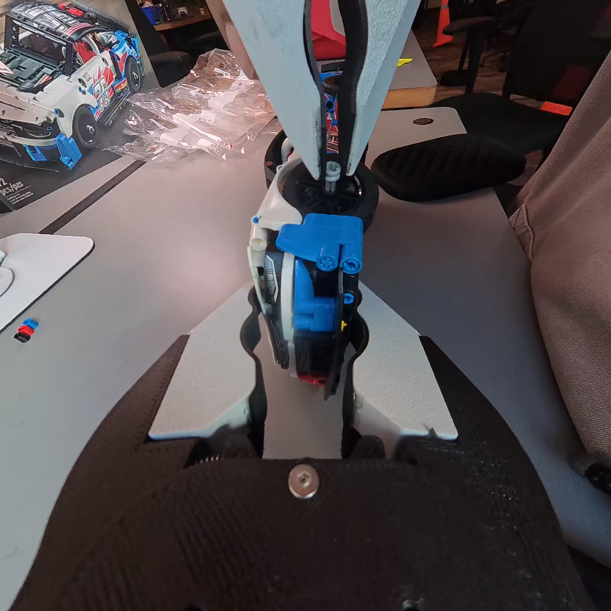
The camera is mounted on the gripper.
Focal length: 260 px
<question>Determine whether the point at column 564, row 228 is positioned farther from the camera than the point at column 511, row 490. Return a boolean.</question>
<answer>true</answer>
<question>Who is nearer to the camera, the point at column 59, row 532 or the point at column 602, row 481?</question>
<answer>point at column 59, row 532</answer>
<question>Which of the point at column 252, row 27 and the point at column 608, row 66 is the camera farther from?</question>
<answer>point at column 608, row 66</answer>
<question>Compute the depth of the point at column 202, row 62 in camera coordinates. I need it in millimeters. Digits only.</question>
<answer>555</answer>
